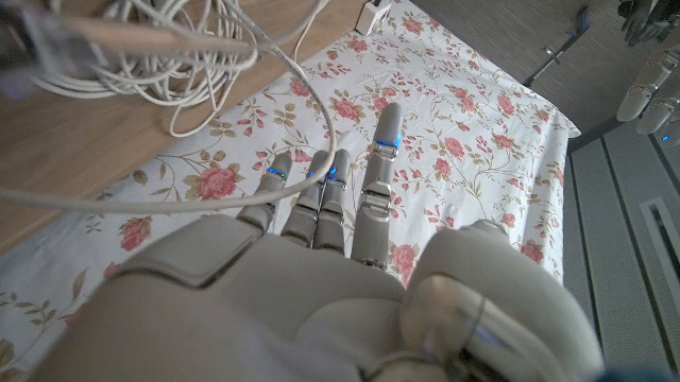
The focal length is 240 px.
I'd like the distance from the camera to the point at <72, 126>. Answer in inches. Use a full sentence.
The camera sees the point at <72, 126> at a depth of 9.7 in.
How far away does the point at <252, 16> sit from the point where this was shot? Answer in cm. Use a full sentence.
The point at <252, 16> appears at a camera distance of 37.0 cm.
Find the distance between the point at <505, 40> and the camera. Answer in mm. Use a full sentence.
The range from the camera to the point at <505, 40> is 1647 mm.
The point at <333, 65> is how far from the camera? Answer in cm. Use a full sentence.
The range from the camera to the point at <333, 65> is 63.8 cm.
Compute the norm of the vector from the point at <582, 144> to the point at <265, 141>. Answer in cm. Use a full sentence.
The Euclidean distance from the point at <582, 144> to the point at <265, 141> measures 229.5 cm.
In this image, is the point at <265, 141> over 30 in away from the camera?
Nope.
